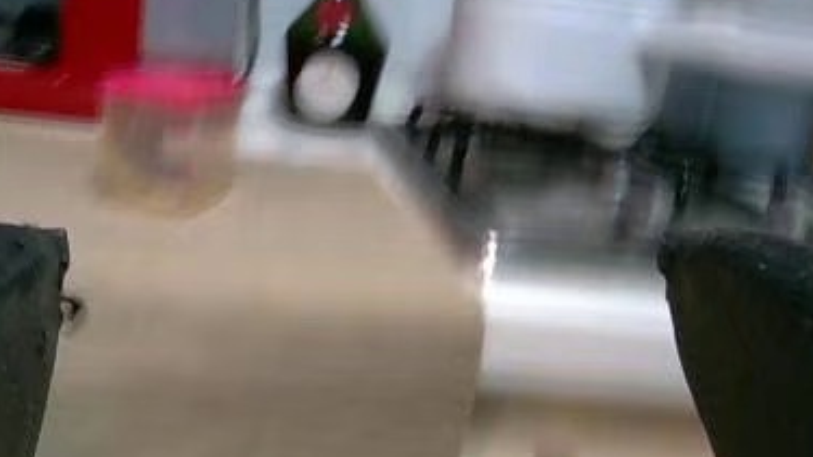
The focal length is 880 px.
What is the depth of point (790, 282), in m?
0.08
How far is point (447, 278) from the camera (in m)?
0.40
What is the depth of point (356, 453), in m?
0.37
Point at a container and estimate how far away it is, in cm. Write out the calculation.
Pixel: (168, 133)
Edge pixels: (101, 133), (235, 144)
Size in the image = sqrt((235 - 101)^2 + (144 - 133)^2) = 134 px
Real size ≈ 7.6 cm
Depth = focal length * real size / size in the image = 880 * 7.6 / 134 = 49.9 cm
